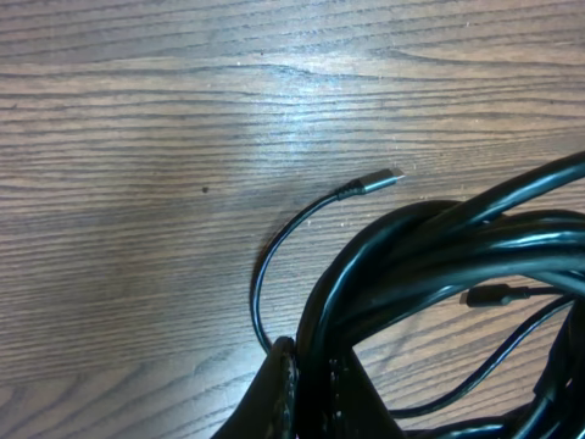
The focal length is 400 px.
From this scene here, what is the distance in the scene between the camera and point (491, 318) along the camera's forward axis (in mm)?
263

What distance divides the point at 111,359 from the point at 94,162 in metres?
0.110

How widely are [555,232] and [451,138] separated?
17.1 centimetres

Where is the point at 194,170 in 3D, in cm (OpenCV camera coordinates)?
(-5.2, -2.7, 21.7)

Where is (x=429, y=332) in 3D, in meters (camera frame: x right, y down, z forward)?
(0.092, 0.075, 0.257)

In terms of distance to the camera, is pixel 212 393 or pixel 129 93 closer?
pixel 129 93

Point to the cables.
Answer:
(514, 249)

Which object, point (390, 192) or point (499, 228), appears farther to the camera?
point (390, 192)

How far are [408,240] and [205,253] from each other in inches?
6.50

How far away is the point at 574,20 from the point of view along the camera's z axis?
0.766ft

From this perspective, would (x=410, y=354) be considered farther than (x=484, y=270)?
Yes

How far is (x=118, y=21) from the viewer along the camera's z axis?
0.200 meters

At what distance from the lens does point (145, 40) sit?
0.203 metres

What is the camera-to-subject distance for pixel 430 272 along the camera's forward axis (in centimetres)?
7.6

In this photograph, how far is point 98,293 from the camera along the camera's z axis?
0.222m

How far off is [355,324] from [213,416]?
199 millimetres

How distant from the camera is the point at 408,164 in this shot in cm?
23.4

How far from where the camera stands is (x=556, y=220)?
80 millimetres
